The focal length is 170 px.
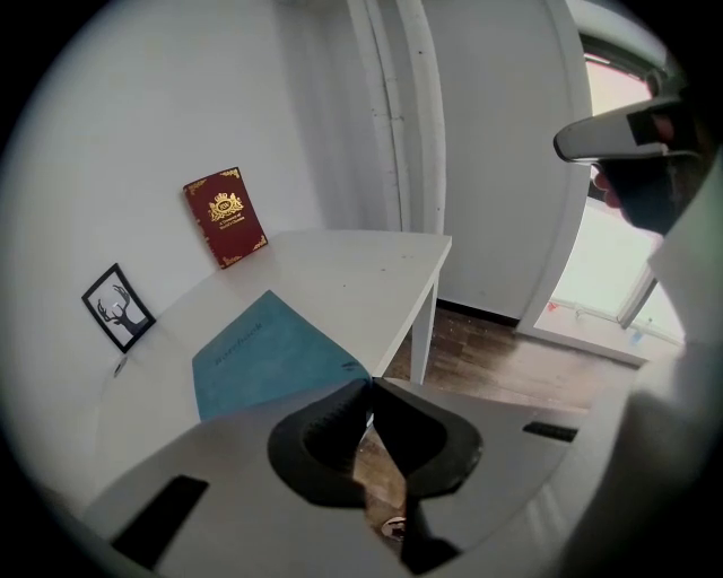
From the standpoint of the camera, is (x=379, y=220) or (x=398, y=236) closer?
(x=398, y=236)

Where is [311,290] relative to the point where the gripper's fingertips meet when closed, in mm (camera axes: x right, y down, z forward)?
(-88, -52, 143)

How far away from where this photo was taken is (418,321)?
1.506 ft

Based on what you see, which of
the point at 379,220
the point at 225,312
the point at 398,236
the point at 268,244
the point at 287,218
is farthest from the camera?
the point at 379,220

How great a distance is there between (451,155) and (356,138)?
1.634 feet

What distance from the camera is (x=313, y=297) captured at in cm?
23.9

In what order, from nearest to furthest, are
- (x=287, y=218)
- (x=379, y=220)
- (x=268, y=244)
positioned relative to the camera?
(x=268, y=244)
(x=287, y=218)
(x=379, y=220)

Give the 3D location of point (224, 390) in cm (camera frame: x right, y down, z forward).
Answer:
(-14.9, 10.7, 13.6)

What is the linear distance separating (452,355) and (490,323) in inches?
13.28

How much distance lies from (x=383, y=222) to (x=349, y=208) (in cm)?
21.5

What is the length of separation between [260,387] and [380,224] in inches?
39.33

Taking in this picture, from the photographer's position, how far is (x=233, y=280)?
358mm

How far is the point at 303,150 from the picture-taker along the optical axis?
0.577 m

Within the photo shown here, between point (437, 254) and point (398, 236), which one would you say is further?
point (398, 236)

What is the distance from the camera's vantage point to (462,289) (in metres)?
0.893

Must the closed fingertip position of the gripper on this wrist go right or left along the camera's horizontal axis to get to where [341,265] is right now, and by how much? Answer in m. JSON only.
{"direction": "left", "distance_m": 0.047}

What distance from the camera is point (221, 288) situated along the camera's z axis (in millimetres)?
338

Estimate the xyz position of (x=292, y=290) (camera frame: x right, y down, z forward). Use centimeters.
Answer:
(-11.6, 0.1, 26.4)

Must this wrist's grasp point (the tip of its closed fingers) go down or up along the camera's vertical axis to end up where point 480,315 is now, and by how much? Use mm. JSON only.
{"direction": "down", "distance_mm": 101}

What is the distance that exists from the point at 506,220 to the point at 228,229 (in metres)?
1.044

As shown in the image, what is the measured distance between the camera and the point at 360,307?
8.07 inches

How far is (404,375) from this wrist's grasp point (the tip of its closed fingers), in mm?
790

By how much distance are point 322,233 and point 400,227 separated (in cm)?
38.8

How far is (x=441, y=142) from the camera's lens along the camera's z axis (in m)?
0.444

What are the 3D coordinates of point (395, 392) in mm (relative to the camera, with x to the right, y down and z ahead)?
(17, 55, 82)

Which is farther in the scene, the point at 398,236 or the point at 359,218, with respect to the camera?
the point at 359,218

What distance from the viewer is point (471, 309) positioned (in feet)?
3.024
